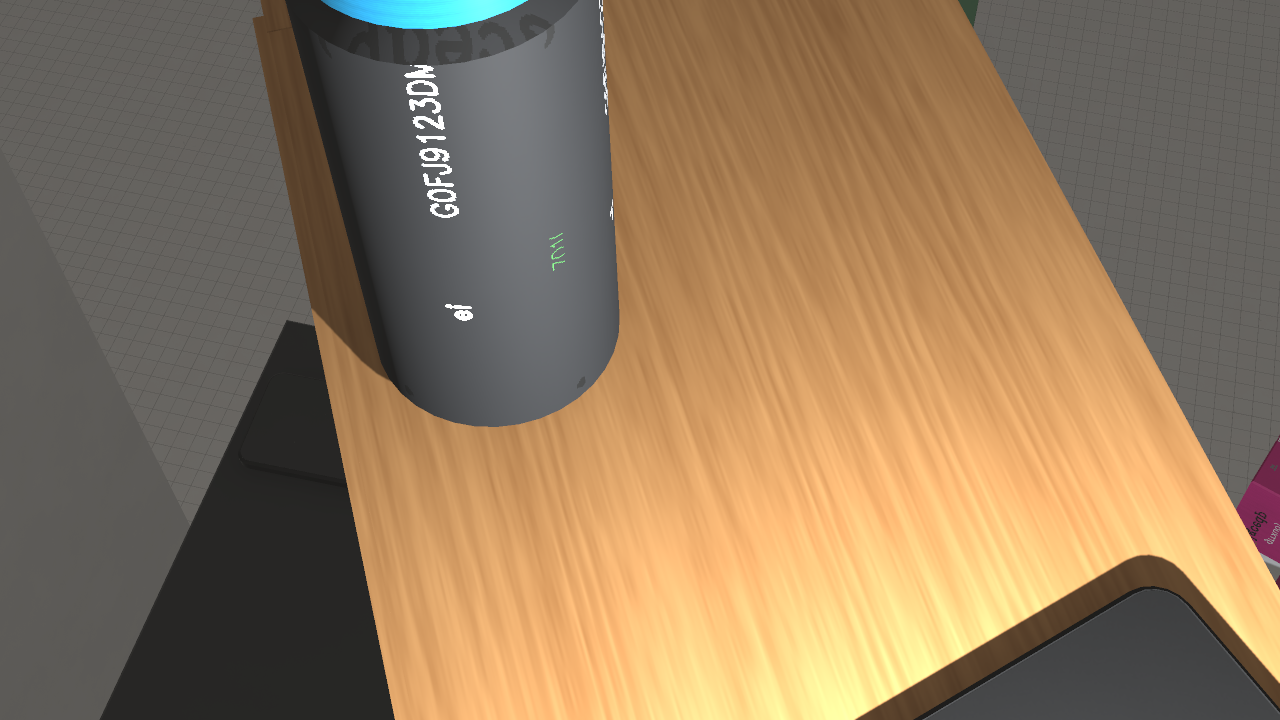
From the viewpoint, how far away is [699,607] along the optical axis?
0.398 meters

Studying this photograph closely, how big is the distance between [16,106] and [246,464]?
1.219 m

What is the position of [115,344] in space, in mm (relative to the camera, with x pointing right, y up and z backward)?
(-584, 17, -1875)

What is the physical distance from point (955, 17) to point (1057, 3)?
5.681 ft

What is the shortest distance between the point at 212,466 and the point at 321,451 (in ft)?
2.549

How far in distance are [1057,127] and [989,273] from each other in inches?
64.83

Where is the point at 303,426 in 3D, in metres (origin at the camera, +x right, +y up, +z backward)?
(-0.212, -0.042, -1.061)

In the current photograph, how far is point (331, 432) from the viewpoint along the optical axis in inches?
41.67

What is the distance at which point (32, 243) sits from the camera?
1120 mm

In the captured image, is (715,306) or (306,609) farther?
(306,609)

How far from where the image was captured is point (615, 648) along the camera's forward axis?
392 millimetres

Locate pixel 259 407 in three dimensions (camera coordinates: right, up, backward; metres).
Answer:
(-0.242, -0.030, -1.070)

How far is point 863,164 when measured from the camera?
474mm

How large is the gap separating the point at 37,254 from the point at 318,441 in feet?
0.813

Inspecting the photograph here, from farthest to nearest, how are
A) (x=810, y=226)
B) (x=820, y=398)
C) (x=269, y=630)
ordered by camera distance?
(x=269, y=630) → (x=810, y=226) → (x=820, y=398)

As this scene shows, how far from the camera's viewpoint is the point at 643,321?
44.5 centimetres

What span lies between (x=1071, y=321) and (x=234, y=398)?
1496 millimetres

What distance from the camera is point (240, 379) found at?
1.845 meters

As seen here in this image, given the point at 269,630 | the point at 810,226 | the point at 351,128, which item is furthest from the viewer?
the point at 269,630

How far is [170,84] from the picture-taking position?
6.883 ft

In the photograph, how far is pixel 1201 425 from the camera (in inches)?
70.28

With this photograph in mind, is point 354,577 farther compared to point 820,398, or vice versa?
point 354,577
